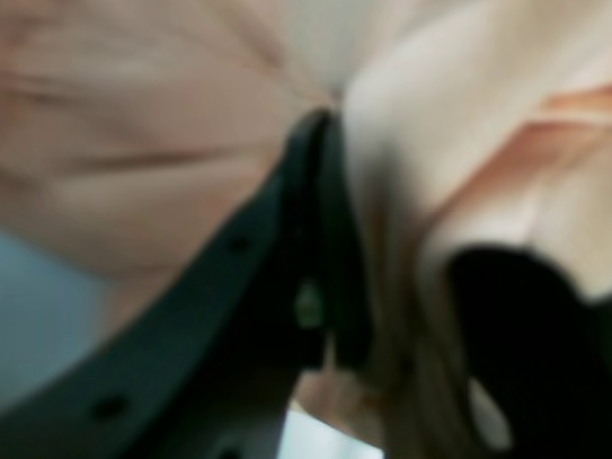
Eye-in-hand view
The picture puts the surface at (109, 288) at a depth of 25cm.
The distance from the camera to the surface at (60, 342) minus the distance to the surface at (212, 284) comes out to 19cm.
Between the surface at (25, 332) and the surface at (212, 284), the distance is 23cm.
